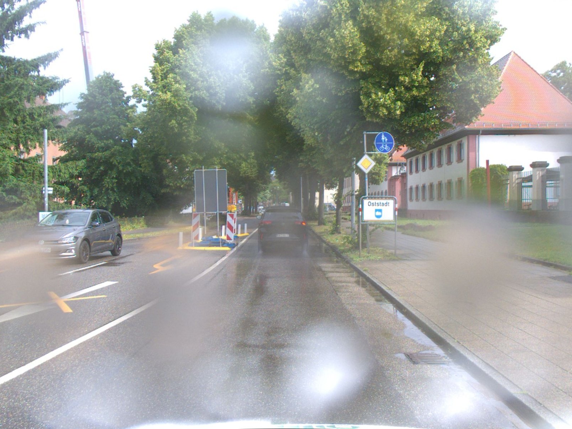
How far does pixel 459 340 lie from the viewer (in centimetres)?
663

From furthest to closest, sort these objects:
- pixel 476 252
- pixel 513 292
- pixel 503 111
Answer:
pixel 503 111
pixel 476 252
pixel 513 292

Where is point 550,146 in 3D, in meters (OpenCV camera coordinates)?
(21.28, -5.20, 46.51)

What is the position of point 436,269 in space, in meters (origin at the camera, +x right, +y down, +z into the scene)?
(3.56, 1.23, 13.66)

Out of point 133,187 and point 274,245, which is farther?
point 133,187

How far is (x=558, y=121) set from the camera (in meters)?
46.5

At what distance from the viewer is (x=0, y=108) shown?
2667 cm

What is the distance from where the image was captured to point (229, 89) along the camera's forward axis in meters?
39.6

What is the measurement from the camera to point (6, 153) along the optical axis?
2679 cm

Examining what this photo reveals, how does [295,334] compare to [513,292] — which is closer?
[295,334]

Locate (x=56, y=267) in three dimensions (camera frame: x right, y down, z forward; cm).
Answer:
(-599, 131, 1505)

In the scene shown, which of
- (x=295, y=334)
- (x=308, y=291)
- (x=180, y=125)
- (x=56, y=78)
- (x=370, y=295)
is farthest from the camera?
(x=180, y=125)

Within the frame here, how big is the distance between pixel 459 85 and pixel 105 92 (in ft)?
130

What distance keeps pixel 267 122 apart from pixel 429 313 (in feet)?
143

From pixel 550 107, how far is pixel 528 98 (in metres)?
1.83

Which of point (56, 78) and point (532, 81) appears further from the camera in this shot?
point (532, 81)

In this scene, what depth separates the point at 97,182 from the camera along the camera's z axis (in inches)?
1932

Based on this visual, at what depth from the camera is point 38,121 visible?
31.0 meters

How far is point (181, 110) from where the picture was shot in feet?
120

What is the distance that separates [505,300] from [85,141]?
45927 millimetres

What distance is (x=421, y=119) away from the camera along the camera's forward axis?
1702cm

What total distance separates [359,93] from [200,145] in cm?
2280

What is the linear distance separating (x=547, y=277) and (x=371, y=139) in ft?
27.2
